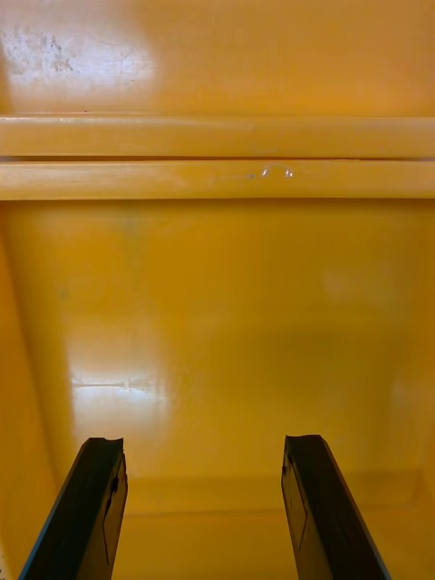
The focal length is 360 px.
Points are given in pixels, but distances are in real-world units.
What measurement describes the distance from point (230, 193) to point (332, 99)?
0.098 m

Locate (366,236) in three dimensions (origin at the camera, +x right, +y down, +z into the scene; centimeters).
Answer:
(9.8, -2.8, 22.0)

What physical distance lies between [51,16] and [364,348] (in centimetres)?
27.0

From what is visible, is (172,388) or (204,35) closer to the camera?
(204,35)

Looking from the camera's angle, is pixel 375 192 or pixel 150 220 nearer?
pixel 375 192

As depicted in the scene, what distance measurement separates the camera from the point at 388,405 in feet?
0.874

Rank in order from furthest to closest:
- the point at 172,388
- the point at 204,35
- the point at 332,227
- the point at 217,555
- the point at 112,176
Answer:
the point at 217,555 → the point at 172,388 → the point at 332,227 → the point at 204,35 → the point at 112,176

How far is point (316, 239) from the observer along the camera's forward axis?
0.220 metres

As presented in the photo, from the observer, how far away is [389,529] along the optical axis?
0.292 metres

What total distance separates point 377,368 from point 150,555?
0.751 feet

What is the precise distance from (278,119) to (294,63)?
0.073 m

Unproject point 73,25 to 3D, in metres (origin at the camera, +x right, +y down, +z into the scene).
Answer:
(-0.068, -0.129, 0.178)

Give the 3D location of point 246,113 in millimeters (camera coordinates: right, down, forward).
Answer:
(21, -91, 193)

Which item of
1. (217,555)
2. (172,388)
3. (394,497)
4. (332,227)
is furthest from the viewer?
(394,497)

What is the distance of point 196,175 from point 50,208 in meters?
0.111

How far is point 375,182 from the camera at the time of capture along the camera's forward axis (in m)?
0.145

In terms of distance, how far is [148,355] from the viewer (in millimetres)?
245

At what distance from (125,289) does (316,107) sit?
0.154m

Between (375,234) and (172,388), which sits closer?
(375,234)

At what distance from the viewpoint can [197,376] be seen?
252 millimetres

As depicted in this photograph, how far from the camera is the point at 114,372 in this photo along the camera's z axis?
249 millimetres

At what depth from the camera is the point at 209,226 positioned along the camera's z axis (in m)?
0.215

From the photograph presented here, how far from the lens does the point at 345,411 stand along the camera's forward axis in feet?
0.876
